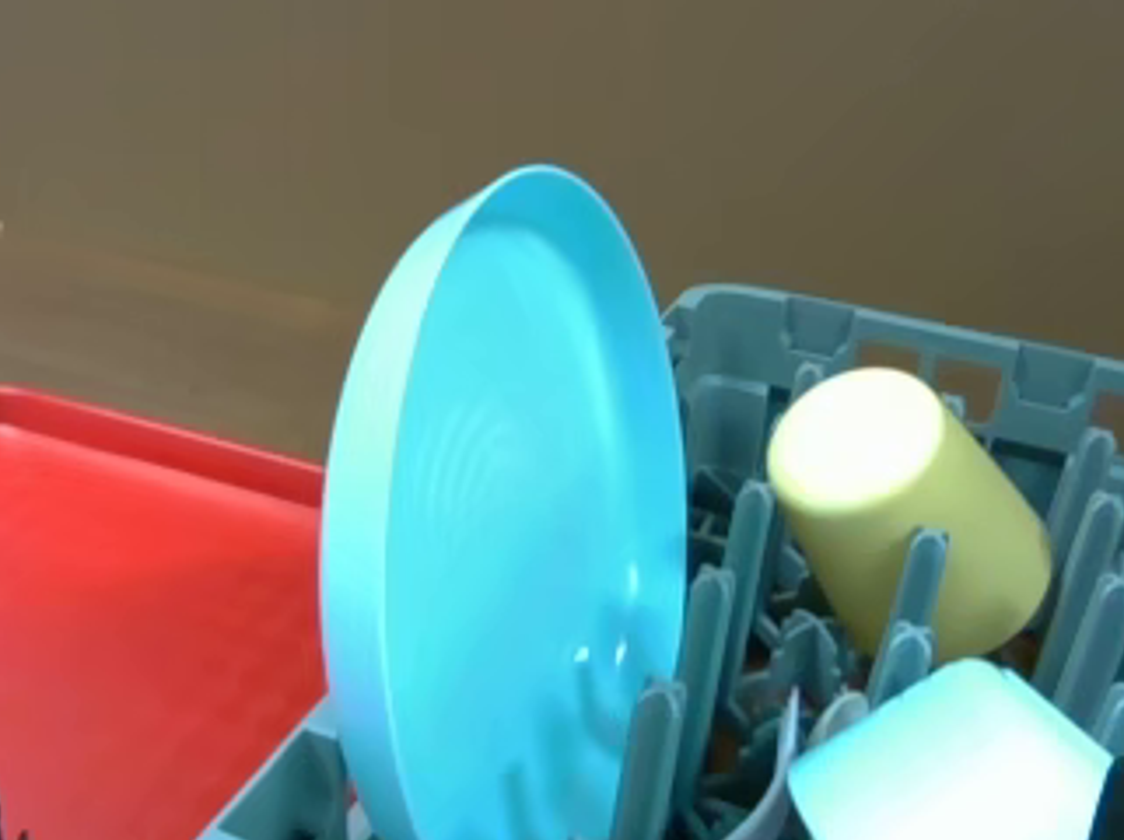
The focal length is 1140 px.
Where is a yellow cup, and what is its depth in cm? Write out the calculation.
Position in the image: (884, 470)
Endpoints: (815, 577), (993, 459)
Span in the image = sqrt((993 - 815)^2 + (577 - 459)^2) = 214 px
True span ≈ 6.6 cm
Distance = focal length * true span / span in the image = 1140 * 6.6 / 214 = 35.2 cm
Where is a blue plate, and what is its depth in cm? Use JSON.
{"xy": [502, 519], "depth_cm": 30.2}
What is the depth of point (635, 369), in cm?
34.5
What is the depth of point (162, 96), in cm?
69.9
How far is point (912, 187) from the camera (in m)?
0.564
